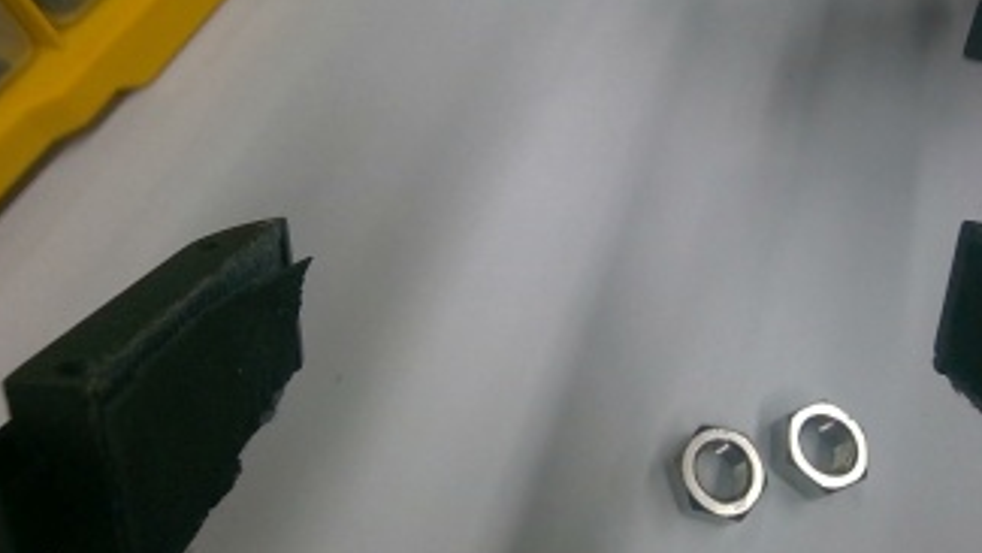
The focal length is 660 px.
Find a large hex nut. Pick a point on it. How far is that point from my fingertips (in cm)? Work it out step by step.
Where the fingertips would meet: pixel (614, 243), depth ≈ 11.4 cm
Large hex nut: pixel (720, 442), depth ≈ 16.4 cm
Forward = object depth − fingertip depth = 16.4 − 11.4 = 5.0 cm
Right of the fingertips ≈ 3.1 cm
Down from the fingertips ≈ 5.3 cm
Straight-line distance = √(forward² + right² + down²) = √(5.0² + 3.1² + 5.3²) = 7.9 cm
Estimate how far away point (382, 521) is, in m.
0.160
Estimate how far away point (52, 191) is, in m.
0.196
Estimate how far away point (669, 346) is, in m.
0.189
